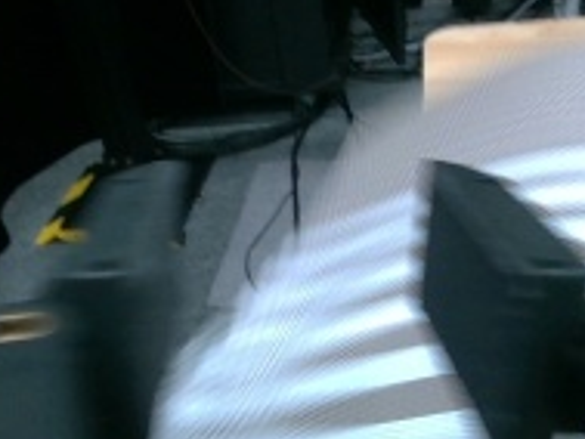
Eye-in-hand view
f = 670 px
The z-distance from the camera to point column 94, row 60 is 1.48 meters.
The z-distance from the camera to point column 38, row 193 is 1.65 meters.
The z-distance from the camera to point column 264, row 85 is 1.61 meters.
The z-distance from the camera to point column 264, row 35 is 1.53 meters.
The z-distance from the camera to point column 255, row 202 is 1.47 meters.
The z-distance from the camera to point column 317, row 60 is 1.55 meters.
